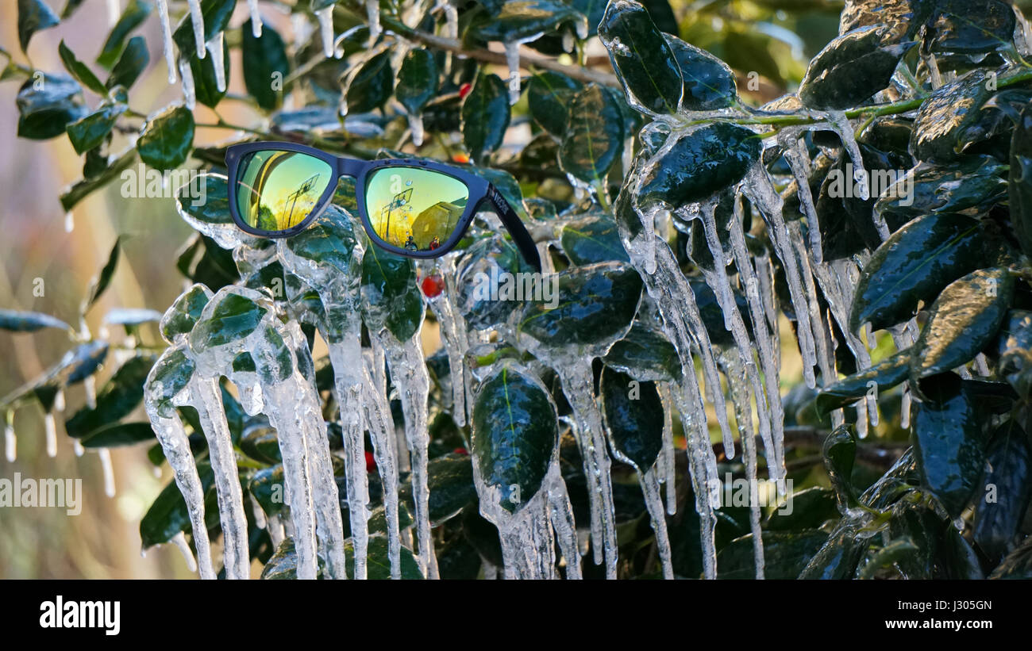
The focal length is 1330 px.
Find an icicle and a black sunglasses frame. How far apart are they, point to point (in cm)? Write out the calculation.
Icicle: pixel (223, 475), depth ≈ 65.3 cm
Black sunglasses frame: pixel (362, 175), depth ≈ 67.0 cm
Gap across the image ≈ 16.3 cm
Depth gap = 67.0 - 65.3 = 1.7 cm
Distance = √(gap across the image² + depth gap²) = √(16.3² + 1.7²) = 16.4 cm
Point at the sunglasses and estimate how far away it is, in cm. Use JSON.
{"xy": [381, 198], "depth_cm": 66.7}
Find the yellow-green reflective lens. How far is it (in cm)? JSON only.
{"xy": [413, 206], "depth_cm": 66.2}
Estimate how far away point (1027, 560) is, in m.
0.551
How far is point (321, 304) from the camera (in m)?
0.641
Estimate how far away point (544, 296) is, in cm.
64.6
